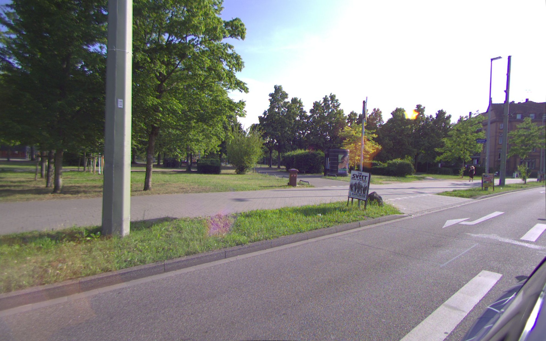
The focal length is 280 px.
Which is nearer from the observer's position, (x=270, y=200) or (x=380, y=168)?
(x=270, y=200)

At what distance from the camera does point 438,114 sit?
5655 centimetres

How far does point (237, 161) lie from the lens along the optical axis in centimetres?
2965

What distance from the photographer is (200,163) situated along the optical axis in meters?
27.1

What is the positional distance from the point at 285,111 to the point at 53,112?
41775 millimetres

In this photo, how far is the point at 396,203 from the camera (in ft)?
35.7

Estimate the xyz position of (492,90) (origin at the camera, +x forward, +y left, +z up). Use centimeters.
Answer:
(1903, -1501, 499)

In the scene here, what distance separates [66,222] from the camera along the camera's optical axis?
5673mm

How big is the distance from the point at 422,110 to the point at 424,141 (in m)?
7.03

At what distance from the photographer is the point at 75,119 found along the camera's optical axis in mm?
9013

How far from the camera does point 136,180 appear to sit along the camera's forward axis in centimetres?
1580

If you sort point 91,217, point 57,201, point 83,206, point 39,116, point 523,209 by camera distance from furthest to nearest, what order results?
point 523,209, point 39,116, point 57,201, point 83,206, point 91,217

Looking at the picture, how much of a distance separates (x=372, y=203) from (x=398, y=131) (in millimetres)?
49731

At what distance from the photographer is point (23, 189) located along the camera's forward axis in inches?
400

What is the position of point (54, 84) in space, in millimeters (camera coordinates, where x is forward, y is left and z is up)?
(8757, 6673, 2472)

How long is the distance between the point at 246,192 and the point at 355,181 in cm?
445

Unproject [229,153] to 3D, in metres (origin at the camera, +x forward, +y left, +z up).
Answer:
(28.72, 4.09, 1.30)

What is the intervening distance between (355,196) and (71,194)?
30.5ft

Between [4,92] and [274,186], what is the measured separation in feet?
34.7

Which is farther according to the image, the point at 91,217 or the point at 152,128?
the point at 152,128

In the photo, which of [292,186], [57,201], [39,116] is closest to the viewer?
[57,201]

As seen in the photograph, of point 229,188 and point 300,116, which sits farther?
point 300,116

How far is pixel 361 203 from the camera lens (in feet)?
31.7
